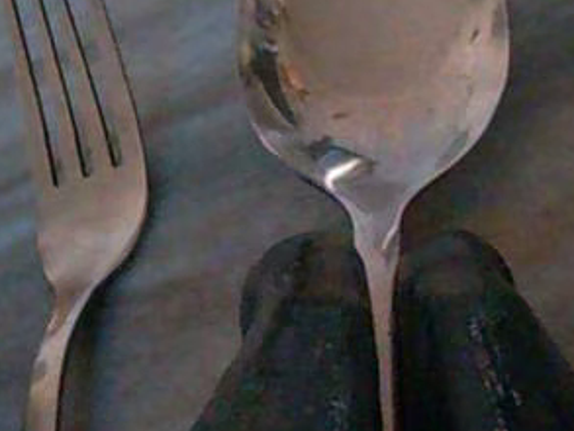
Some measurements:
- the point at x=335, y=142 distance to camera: 0.12 m
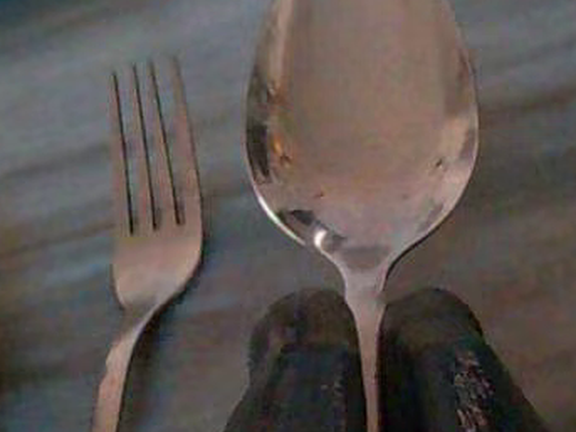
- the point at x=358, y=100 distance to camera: 0.12 m
